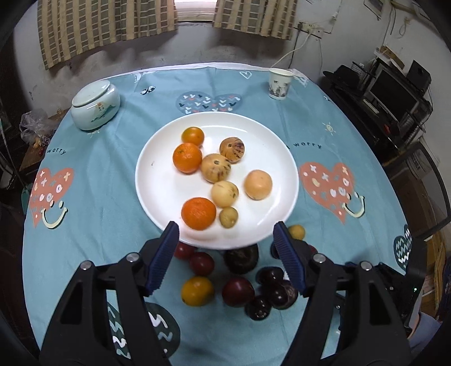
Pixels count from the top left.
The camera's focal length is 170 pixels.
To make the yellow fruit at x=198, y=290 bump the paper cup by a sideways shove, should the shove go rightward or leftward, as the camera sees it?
rightward
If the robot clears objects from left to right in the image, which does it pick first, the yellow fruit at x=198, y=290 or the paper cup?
the yellow fruit
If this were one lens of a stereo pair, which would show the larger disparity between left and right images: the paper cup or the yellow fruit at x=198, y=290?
the yellow fruit
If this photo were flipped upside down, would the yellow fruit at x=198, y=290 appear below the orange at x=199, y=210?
no
